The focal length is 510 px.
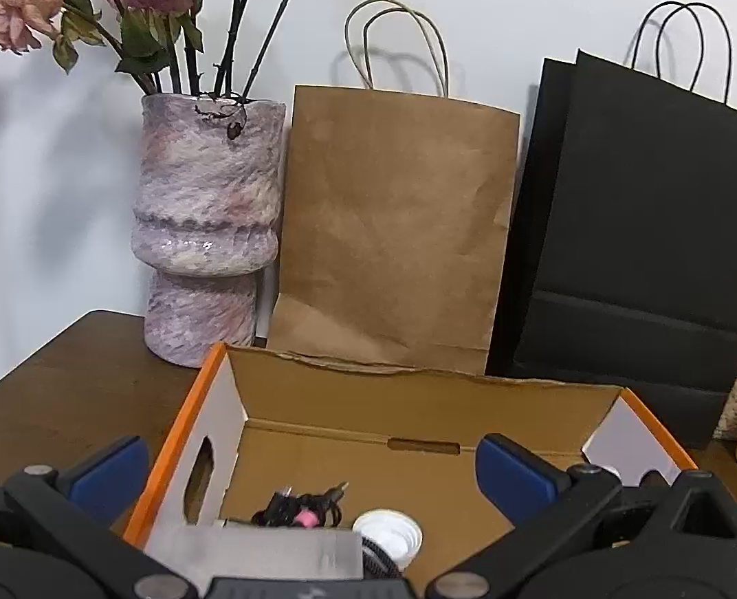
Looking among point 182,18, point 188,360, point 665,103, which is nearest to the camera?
point 182,18

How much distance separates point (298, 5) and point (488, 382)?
0.390m

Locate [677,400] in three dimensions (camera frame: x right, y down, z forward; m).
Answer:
(0.307, 0.096, 0.433)

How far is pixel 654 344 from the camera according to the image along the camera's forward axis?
0.419m

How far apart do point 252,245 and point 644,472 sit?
1.202 feet

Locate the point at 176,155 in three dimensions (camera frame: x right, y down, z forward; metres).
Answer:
(-0.149, -0.115, 0.373)

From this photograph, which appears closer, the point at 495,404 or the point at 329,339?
the point at 495,404

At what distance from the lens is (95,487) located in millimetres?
97

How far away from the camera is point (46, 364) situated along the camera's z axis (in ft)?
1.330

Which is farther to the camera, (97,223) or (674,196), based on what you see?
(97,223)

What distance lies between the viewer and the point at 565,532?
0.074m

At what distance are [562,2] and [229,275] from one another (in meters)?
0.421

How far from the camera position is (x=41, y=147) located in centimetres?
50.0

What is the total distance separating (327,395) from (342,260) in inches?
5.41

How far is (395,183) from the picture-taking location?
1.448 feet

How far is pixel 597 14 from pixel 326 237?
1.197 ft

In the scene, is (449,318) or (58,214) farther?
(58,214)

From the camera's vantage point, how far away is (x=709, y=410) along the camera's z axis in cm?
43.4

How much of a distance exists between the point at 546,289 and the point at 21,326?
0.641 m

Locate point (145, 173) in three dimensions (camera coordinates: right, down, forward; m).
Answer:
(-0.185, -0.107, 0.393)

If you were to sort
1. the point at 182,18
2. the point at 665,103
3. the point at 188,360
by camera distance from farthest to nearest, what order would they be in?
the point at 188,360 > the point at 665,103 > the point at 182,18

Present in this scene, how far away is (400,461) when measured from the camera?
37.5cm

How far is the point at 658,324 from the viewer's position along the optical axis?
41.4cm
